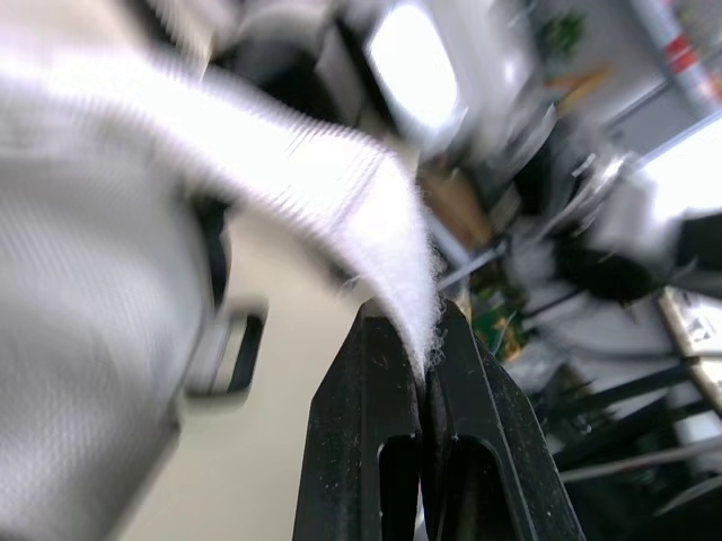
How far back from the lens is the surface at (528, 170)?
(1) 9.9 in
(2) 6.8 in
(1)
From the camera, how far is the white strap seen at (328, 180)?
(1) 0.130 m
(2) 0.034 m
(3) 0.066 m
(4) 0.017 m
(3)
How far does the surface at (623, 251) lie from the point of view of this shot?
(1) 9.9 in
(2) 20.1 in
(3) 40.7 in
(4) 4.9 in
(1)
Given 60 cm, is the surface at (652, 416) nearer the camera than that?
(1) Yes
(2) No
(1)
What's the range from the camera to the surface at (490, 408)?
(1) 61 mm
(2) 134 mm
(1)
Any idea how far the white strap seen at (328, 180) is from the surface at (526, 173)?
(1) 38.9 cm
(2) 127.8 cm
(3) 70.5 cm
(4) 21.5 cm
(4)
